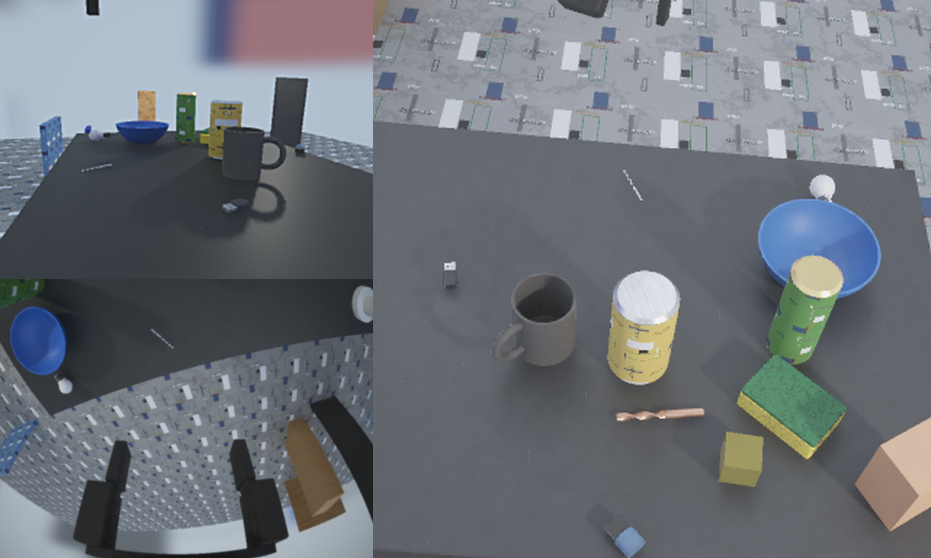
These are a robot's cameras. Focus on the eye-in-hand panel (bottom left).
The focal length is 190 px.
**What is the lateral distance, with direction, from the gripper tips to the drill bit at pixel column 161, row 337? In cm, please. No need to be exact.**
3 to the left

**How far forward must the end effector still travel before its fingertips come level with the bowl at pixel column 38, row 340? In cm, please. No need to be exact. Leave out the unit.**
25

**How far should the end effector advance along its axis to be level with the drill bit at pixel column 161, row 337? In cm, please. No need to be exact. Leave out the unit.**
25

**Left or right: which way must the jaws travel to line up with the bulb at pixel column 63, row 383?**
left

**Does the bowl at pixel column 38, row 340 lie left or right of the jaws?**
left

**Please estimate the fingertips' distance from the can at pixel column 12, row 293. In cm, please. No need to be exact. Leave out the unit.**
33

